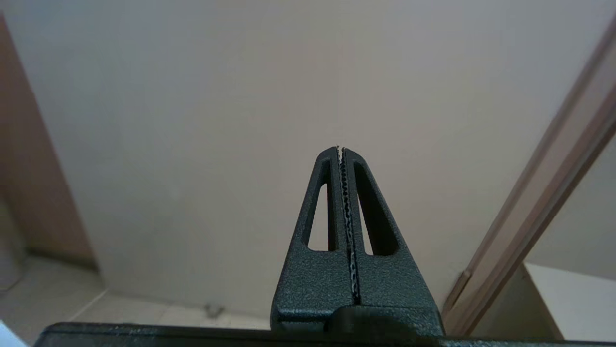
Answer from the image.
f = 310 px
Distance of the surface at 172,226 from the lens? 72 centimetres
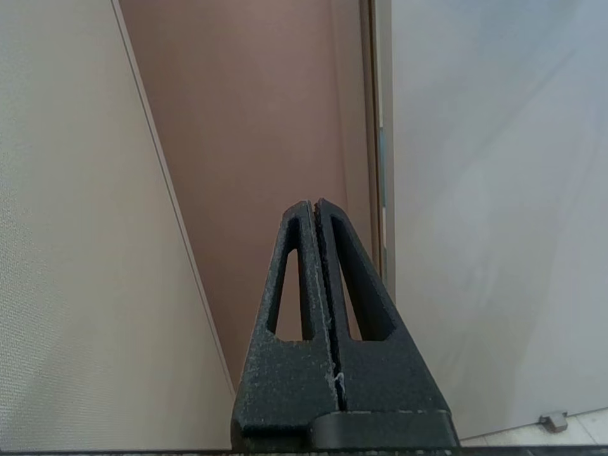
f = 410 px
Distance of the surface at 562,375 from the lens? 78 centimetres
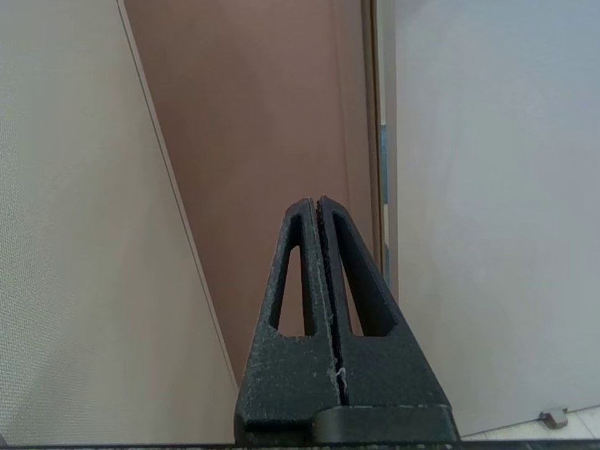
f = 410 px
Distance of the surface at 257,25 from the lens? 51 centimetres
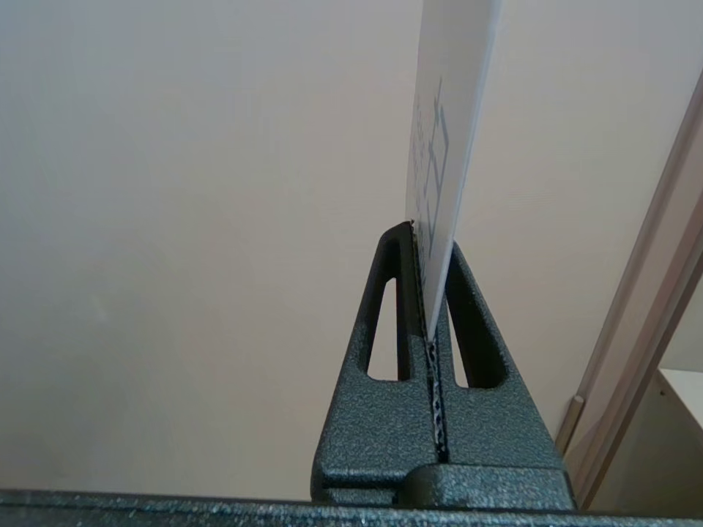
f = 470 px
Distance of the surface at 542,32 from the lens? 42 centimetres
